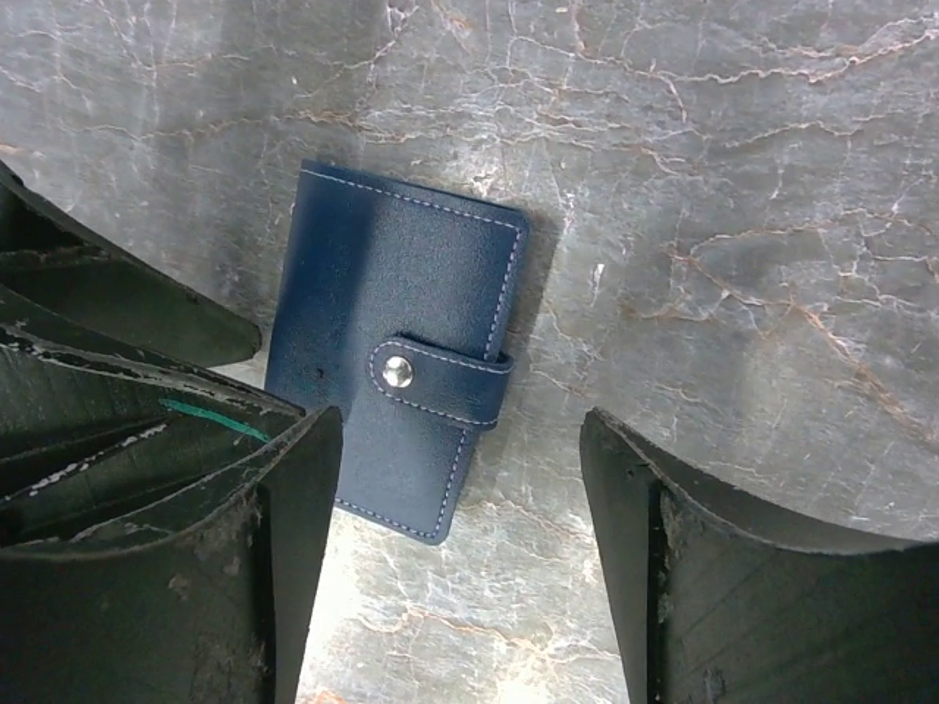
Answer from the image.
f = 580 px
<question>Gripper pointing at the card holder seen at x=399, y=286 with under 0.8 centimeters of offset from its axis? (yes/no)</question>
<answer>no</answer>
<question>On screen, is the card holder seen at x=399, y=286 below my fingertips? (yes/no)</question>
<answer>no</answer>
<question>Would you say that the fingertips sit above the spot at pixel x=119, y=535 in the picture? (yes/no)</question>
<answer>yes</answer>
